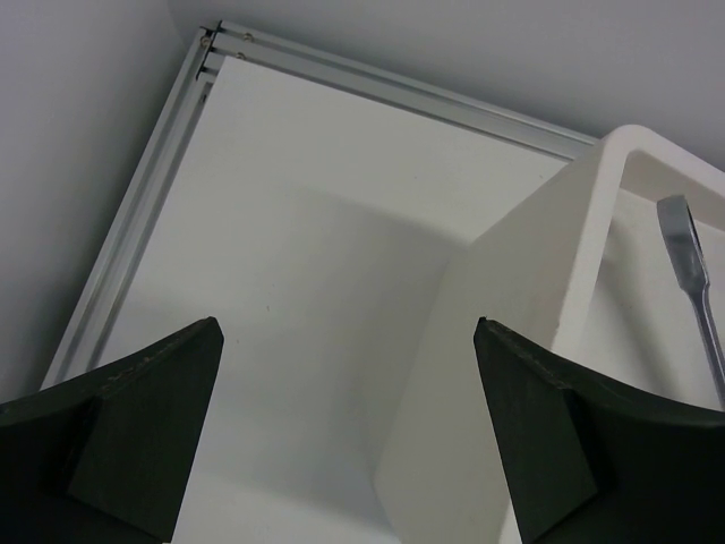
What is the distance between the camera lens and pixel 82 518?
78mm

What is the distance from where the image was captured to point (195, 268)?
46.0cm

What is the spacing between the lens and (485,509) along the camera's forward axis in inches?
7.86

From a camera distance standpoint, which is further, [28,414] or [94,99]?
[94,99]

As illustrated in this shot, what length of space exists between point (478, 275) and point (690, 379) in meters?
0.155

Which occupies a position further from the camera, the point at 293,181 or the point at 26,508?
the point at 293,181

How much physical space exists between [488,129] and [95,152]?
466mm

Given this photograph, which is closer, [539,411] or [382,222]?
[539,411]

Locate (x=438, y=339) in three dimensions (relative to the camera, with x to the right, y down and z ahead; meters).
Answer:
(0.065, 0.061, 0.403)

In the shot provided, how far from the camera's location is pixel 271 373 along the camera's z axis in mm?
444

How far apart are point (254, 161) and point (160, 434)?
0.429 meters

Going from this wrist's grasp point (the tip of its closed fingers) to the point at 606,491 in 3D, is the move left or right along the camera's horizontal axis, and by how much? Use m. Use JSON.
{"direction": "right", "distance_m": 0.044}

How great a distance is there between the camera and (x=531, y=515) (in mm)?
100

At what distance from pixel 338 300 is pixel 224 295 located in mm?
117

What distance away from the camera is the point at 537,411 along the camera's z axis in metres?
0.096

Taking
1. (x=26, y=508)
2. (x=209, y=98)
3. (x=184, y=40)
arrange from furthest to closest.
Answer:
(x=184, y=40) > (x=209, y=98) > (x=26, y=508)

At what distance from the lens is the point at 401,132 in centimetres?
52.4

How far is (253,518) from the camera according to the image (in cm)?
41.2

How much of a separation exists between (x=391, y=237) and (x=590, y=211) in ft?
0.947

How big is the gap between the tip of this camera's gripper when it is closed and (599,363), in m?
0.162

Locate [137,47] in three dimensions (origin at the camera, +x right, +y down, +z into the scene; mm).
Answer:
(-277, -271, 530)

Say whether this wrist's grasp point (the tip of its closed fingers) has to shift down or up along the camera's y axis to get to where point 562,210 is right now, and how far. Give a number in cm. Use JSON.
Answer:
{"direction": "up", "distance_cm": 5.3}

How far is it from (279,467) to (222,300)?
173 millimetres

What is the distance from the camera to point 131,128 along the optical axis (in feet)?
1.841

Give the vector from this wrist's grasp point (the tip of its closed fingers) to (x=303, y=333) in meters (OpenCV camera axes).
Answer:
(-0.059, 0.045, 0.308)

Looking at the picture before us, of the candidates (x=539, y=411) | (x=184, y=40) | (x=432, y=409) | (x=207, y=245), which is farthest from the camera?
(x=184, y=40)

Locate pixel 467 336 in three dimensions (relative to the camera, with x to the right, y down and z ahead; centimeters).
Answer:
(7.4, 4.7, 32.7)
